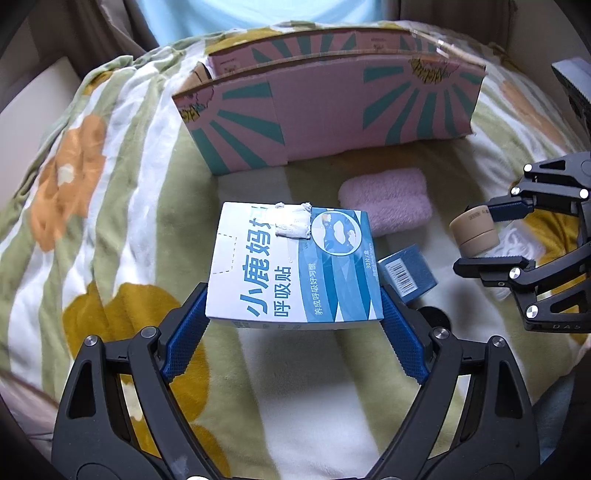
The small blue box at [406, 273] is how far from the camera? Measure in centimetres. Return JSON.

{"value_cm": 12.9}

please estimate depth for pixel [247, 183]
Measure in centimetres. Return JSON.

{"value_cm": 20.6}

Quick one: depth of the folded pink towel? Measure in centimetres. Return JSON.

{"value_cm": 15.8}

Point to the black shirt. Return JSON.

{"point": null}

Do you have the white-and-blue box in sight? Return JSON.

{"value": true}

